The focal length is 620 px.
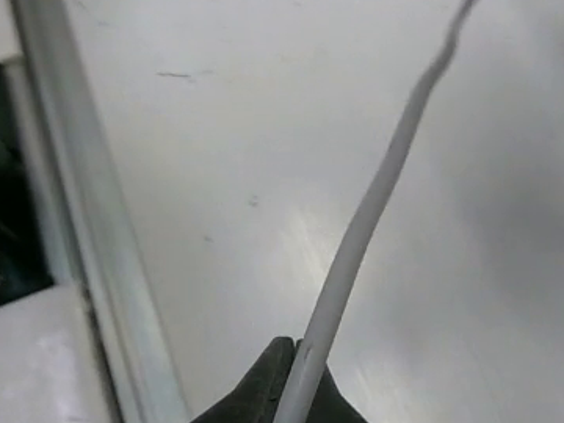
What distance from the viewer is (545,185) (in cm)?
39.6

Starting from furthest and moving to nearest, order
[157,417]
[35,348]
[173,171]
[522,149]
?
[173,171], [522,149], [35,348], [157,417]

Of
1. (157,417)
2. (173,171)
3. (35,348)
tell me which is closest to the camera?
(157,417)

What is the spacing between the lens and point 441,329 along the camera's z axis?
36.1cm

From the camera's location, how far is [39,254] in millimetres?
417

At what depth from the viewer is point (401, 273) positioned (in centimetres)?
38.1

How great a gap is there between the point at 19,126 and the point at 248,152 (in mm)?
174

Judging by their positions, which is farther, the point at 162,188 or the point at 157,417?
the point at 162,188

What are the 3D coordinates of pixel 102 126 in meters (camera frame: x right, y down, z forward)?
(-0.131, -0.061, 0.466)

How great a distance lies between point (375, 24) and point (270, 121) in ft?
0.374

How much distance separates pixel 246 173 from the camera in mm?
430

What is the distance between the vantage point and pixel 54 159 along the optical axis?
460mm

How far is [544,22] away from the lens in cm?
45.8

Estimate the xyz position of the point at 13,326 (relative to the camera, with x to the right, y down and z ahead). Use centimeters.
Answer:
(-17.0, 7.3, 39.3)

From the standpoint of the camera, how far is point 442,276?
0.376 meters

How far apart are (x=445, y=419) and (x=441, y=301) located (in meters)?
0.071

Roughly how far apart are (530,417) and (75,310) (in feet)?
0.925

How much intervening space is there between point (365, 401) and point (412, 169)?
6.25 inches

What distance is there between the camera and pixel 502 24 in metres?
0.462

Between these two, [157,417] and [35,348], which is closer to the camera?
[157,417]

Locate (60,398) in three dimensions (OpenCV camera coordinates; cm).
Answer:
(-13.3, 11.3, 36.7)

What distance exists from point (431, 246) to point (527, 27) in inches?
7.62
